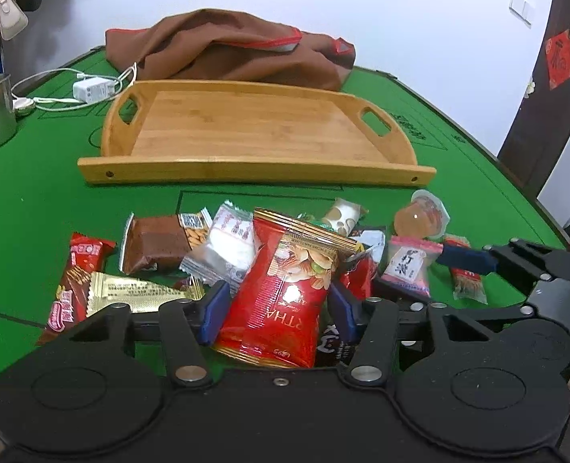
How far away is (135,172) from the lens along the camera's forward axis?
0.238 m

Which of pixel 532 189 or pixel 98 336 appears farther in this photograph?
pixel 532 189

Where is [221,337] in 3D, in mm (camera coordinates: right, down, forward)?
(-29, 49, 128)

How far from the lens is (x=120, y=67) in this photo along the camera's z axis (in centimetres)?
50.4

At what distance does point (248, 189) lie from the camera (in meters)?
0.275

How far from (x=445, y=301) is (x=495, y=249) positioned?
0.059m

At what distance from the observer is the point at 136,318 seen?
0.304ft

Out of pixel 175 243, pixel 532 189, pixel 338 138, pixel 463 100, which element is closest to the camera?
pixel 175 243

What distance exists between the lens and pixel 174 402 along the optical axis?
0.051 m

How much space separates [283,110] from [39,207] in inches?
13.45

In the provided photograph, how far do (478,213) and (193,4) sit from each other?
0.912 meters

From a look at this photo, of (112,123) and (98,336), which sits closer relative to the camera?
(98,336)

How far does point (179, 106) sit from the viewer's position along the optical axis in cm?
37.0

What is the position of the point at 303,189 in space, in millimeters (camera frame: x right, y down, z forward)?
(18, -42, 291)

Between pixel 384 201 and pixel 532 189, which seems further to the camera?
pixel 532 189

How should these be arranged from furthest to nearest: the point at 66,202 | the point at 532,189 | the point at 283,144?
the point at 532,189 > the point at 283,144 > the point at 66,202

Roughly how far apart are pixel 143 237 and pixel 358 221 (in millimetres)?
182

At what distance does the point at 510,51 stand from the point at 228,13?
1228 mm

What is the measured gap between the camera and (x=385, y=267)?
0.722 ft

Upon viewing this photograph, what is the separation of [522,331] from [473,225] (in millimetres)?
241

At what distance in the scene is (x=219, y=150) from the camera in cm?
30.0

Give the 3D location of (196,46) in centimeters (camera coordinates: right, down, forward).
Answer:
(-13.4, -27.8, 37.5)

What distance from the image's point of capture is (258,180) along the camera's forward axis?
11.03 inches
